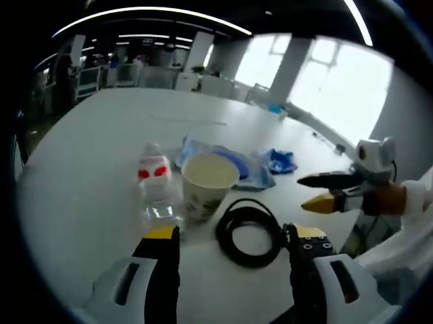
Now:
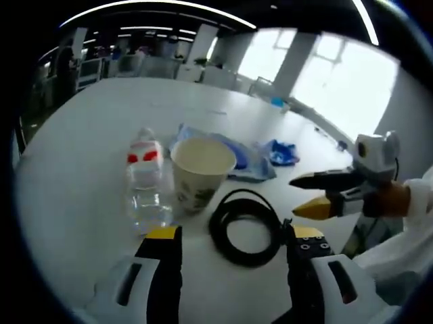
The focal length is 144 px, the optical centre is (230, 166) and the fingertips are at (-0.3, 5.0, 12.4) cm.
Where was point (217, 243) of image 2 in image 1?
[223, 247]
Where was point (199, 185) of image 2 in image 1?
[207, 197]
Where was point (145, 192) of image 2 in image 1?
[158, 204]
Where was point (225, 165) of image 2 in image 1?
[230, 179]
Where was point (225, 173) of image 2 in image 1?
[230, 186]
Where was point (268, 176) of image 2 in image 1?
[268, 185]
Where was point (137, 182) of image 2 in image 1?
[148, 195]
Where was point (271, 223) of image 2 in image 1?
[272, 229]
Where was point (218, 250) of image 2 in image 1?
[225, 253]
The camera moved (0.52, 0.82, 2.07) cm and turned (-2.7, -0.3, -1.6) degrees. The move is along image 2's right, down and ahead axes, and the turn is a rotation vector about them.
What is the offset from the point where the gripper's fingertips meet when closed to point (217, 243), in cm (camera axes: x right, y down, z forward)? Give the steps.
Match in image 1: (223, 247)
Lens distortion: too large to triangulate
Depth ≈ 15.7 cm
Right of the camera ≈ -1.6 cm
Down from the camera ≈ 9.4 cm
Offset = (right, down, depth) − fingertips = (-1.6, 9.4, 15.7) − (-0.3, 5.0, 12.4) = (-1.3, 4.4, 3.3) cm
Between the fingers? no
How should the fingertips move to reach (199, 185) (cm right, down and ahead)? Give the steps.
Match in image 1: (207, 197)
Lens distortion: small
Corrected for the turn = (207, 197) rotated by (2.7, 0.3, 1.6) degrees = (207, 189)
Parallax in x = 207 − 199 = 8 px, too small to triangulate
Depth ≈ 14.1 cm
Right of the camera = (x − centre x) × depth / focal length = (199 − 230) × 14.1 / 144 = -3.0 cm
Down from the camera = (y − centre y) × depth / focal length = (185 − 166) × 14.1 / 144 = 1.9 cm
Offset = (right, down, depth) − fingertips = (-3.0, 1.9, 14.1) − (-0.3, 5.0, 12.4) = (-2.7, -3.1, 1.7) cm
Between the fingers? no
